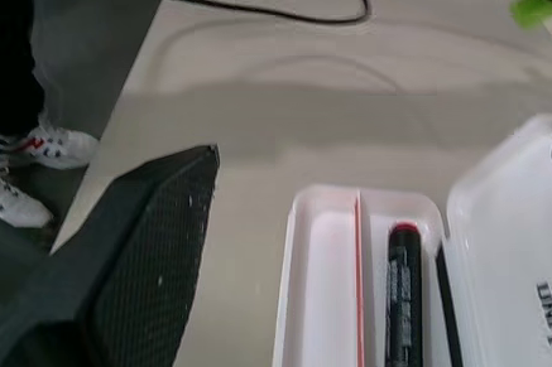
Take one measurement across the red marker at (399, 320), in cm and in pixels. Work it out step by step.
Actual size ≈ 1.8 cm
Edges: (387, 320), (421, 320)
Size in pixels = 421 - 387 = 34 px
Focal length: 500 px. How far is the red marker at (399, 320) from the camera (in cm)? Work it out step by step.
Depth = focal length × actual size / size in pixels = 500 × 1.8 / 34 = 26.5 cm
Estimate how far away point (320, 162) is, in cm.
35.1
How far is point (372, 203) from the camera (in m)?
0.325
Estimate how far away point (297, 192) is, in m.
0.330
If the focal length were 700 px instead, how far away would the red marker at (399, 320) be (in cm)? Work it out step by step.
Depth = focal length × actual size / size in pixels = 700 × 1.8 / 34 = 37.1 cm
